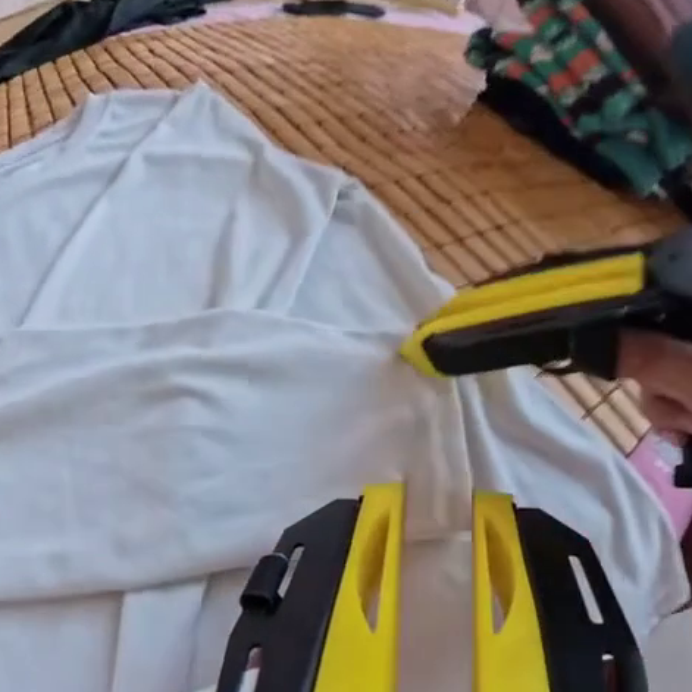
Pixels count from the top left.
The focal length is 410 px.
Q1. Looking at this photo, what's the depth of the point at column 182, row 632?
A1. Looks like 5.8 in.

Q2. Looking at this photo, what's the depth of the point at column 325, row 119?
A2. Looks like 18.1 in.

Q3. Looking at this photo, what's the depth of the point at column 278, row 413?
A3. Looks like 8.7 in.

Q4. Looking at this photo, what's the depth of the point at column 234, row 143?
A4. Looks like 15.3 in.

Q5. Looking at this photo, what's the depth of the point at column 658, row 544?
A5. Looks like 8.3 in.

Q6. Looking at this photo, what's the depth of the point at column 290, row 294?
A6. Looks like 10.7 in.

